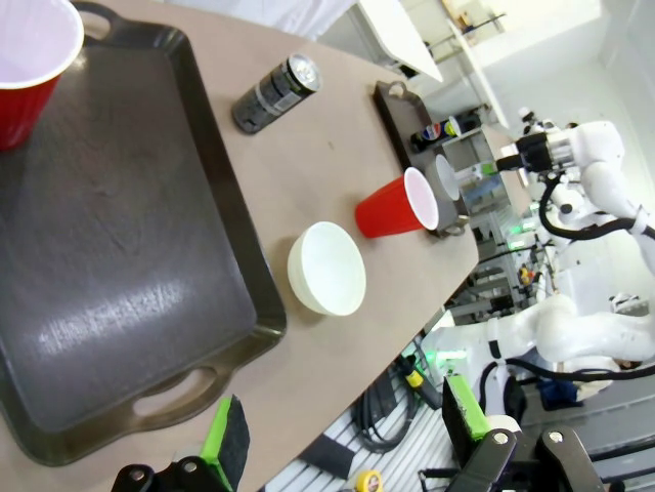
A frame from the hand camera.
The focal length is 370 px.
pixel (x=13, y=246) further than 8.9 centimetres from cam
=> Yes.
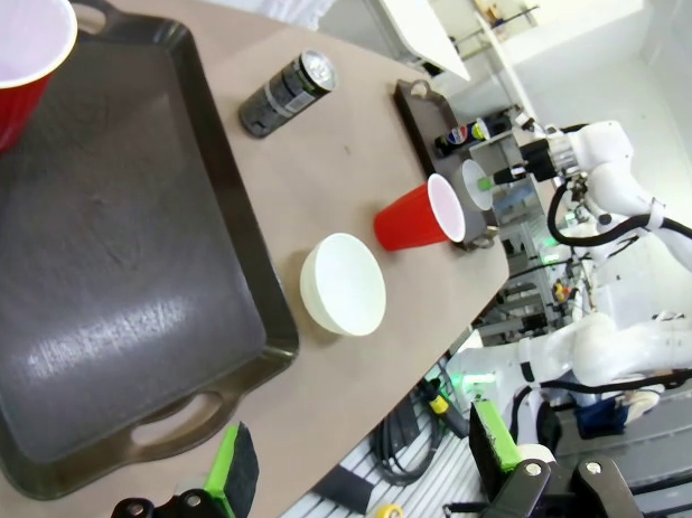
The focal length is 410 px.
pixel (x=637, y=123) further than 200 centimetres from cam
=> Yes.
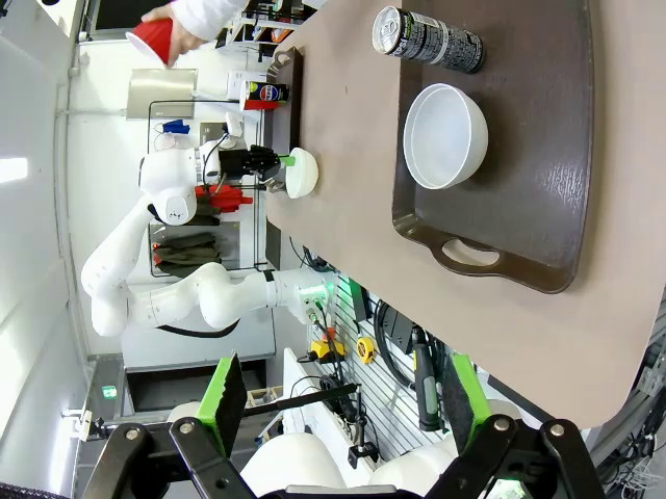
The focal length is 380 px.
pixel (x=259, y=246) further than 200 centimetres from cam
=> Yes.
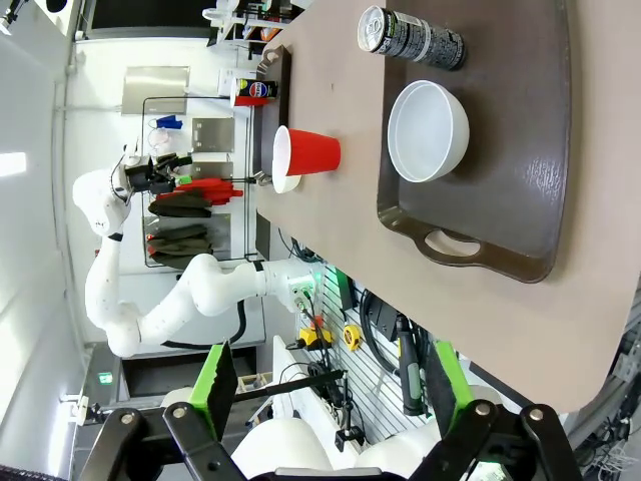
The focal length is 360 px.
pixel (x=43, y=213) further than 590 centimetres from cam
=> No.
